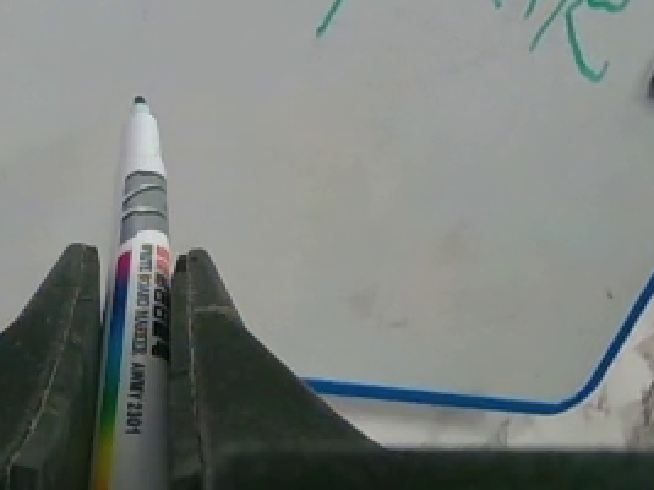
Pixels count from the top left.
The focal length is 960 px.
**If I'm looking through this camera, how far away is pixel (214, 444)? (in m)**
0.079 meters

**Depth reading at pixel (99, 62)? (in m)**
0.245 meters

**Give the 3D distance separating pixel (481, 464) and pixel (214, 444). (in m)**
0.045 meters

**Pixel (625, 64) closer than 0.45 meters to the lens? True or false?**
true

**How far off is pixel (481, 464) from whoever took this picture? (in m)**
0.037 meters

